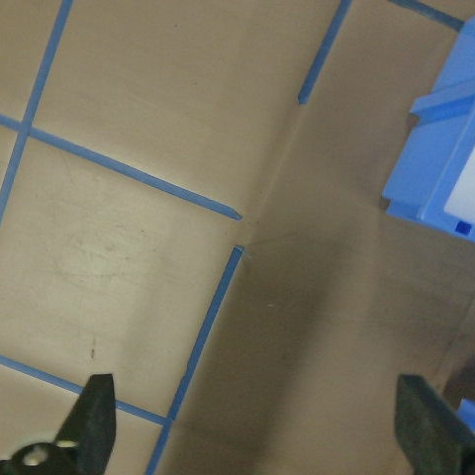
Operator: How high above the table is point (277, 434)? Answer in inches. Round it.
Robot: Its height is 0in.
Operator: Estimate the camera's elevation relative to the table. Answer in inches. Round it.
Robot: It's 18in up.
